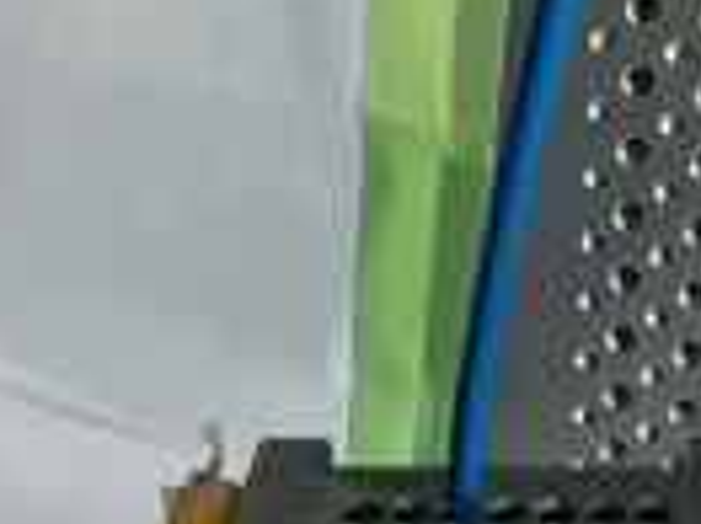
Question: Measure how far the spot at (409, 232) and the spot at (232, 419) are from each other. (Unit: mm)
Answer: 117 mm

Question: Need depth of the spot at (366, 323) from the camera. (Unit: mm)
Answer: 495 mm

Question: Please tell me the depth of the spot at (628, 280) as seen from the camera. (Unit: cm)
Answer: 44.7 cm

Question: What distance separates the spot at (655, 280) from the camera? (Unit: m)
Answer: 0.438 m

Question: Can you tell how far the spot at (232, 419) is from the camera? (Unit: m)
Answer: 0.551 m

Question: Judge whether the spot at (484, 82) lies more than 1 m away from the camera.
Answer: No

